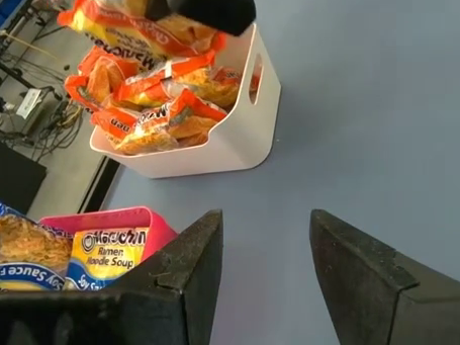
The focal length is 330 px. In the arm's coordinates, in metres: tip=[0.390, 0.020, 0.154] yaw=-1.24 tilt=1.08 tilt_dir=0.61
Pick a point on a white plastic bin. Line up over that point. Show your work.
White plastic bin: at (215, 148)
Spot straight below the gripper: (362, 322)
Error right in the picture ≈ -0.087 m
Error up in the picture ≈ 0.146 m
Picture right, in the arm's axes = (cos(yaw), sin(yaw)) = (cos(-1.24), sin(-1.24)) = (0.325, -0.946)
Picture up, in the arm's axes = (-sin(yaw), cos(yaw)) = (0.946, 0.325)
Move = error right × picture right + error up × picture up = -0.087 × (0.325, -0.946) + 0.146 × (0.946, 0.325) = (0.110, 0.130) m
Target = tip + move = (0.390, 0.020) + (0.110, 0.130) = (0.500, 0.150) m
Length of the move = √(0.110² + 0.130²) = 0.170 m
Lined up already (within 0.02 m)? 0.170 ≥ 0.02, so no
